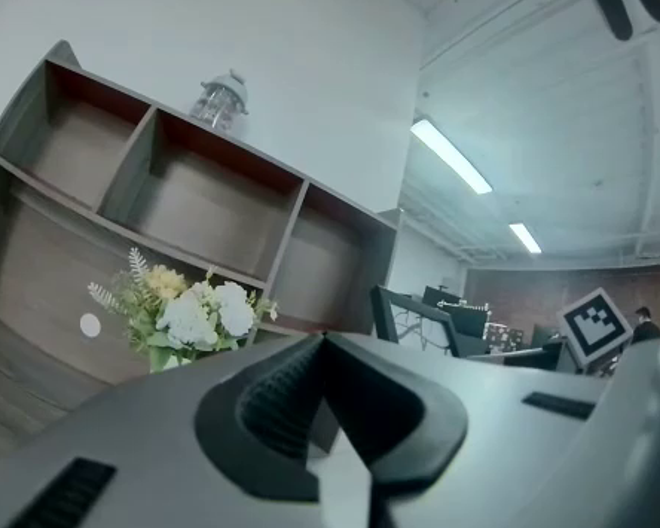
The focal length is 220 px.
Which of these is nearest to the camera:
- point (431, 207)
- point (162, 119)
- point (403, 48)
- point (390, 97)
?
point (162, 119)

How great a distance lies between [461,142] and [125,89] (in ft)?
8.809

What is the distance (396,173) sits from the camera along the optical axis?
694 millimetres

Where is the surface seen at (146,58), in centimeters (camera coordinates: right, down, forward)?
(-45.6, -48.3, 30.3)

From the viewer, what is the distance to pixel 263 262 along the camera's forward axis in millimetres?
442

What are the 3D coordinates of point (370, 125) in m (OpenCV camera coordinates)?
(0.140, -0.447, 0.639)

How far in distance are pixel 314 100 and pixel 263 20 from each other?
1.136ft

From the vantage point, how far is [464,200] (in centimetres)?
300.8

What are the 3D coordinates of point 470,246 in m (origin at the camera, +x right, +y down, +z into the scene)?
(3.116, -0.304, 4.570)

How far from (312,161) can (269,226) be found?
0.212 m

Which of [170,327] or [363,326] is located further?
[363,326]

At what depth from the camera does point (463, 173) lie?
186.4 centimetres

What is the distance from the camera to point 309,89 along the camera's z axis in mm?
528

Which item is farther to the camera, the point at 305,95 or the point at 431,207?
the point at 431,207

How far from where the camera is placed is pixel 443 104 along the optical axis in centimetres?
161.1

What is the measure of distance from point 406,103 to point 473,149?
1.897 metres

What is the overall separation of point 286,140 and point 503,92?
2.031 meters

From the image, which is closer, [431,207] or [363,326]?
[363,326]

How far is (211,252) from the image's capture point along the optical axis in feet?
1.449

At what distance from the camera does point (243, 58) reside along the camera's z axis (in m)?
0.424

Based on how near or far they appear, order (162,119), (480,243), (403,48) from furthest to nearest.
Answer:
(480,243)
(403,48)
(162,119)

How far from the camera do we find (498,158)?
6.539ft

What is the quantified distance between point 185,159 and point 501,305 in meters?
5.855
